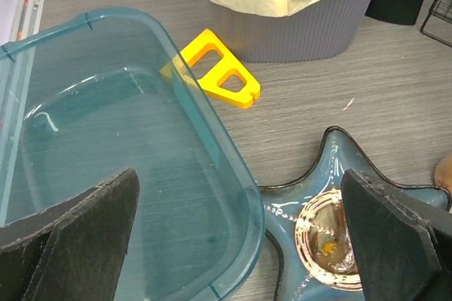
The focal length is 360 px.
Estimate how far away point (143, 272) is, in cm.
37.6
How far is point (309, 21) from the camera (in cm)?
42.0
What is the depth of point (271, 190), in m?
0.375
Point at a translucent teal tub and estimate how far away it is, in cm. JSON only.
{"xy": [66, 111], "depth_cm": 46.6}
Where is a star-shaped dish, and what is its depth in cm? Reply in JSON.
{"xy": [317, 285], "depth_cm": 35.1}
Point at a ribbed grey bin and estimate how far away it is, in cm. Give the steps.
Pixel: (311, 35)
Edges: (221, 40), (364, 12)
Span in pixels = sqrt((364 - 221)**2 + (40 - 12)**2) = 146 px
Physical span ~ 18.8 cm
Depth = focal length * physical span / span in pixels = 360 * 18.8 / 146 = 46.4 cm
